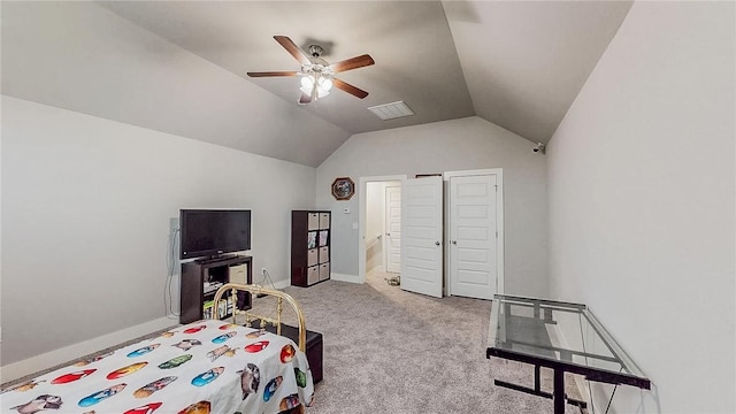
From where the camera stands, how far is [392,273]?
21.8 ft

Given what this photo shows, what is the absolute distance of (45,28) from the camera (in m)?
2.06

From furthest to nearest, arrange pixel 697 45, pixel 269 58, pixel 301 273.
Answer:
pixel 301 273, pixel 269 58, pixel 697 45

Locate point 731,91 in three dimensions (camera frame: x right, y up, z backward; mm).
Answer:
(877, 278, -677)

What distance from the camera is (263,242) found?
16.0ft

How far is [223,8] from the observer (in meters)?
2.04

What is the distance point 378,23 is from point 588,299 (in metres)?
2.55

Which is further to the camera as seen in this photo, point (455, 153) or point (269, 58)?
point (455, 153)

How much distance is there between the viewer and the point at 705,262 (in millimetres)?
777

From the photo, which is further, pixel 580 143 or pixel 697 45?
pixel 580 143

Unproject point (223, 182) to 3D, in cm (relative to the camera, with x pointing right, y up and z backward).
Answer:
(-216, 37, -420)

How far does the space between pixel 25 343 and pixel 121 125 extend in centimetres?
216

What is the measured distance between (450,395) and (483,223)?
2.85 m

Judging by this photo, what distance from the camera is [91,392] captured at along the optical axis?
49.1 inches

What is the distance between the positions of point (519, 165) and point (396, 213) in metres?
3.10

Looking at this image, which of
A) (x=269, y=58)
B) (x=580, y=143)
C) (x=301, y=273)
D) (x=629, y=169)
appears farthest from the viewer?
(x=301, y=273)

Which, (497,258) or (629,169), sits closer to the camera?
(629,169)

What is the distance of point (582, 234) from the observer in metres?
2.12

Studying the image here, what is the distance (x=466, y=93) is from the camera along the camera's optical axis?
3.56m

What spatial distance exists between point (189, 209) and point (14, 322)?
1.66 meters

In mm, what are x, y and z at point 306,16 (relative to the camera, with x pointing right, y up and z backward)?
(-466, 1442, -2131)

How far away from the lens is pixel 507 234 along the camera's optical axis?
4.30m

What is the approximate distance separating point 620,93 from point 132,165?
4.24 meters
